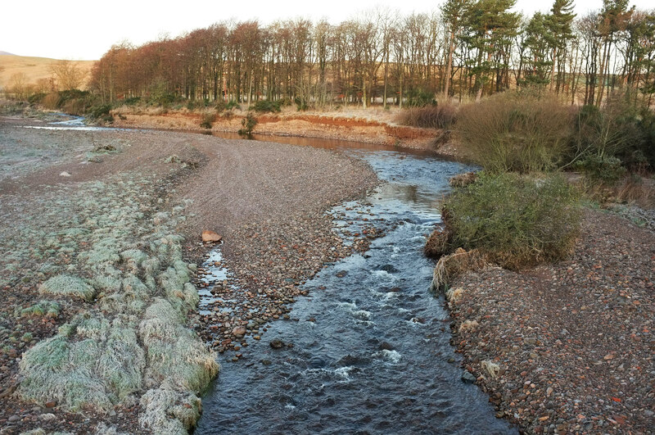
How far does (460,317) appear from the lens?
35.2 feet

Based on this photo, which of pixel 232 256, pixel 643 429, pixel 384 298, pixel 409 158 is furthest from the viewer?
pixel 409 158

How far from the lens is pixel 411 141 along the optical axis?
45844 mm

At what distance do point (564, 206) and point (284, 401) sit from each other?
962 cm

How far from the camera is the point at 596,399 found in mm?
7332

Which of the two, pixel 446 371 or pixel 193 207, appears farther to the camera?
pixel 193 207

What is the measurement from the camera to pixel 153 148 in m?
33.5

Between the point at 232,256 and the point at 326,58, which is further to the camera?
the point at 326,58

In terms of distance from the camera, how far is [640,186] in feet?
69.3

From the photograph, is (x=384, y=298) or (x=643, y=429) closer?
(x=643, y=429)

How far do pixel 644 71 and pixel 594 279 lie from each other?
47652 millimetres

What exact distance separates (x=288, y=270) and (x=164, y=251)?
387 cm

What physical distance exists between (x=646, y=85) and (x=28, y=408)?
150 feet

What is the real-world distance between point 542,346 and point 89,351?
8.51m

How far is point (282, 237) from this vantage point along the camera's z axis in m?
15.7

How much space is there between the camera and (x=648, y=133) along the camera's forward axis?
24219 millimetres

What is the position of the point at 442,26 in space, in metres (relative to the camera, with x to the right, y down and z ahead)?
(15.54, -25.76, 61.66)

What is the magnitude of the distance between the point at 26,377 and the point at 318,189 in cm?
1655

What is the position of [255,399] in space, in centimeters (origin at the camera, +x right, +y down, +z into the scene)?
(-127, 319, 802)

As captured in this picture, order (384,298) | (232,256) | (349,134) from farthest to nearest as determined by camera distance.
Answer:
1. (349,134)
2. (232,256)
3. (384,298)

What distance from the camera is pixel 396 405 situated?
795 cm

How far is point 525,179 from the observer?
1440cm

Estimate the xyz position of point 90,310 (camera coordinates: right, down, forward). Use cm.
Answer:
(-519, 203, 999)
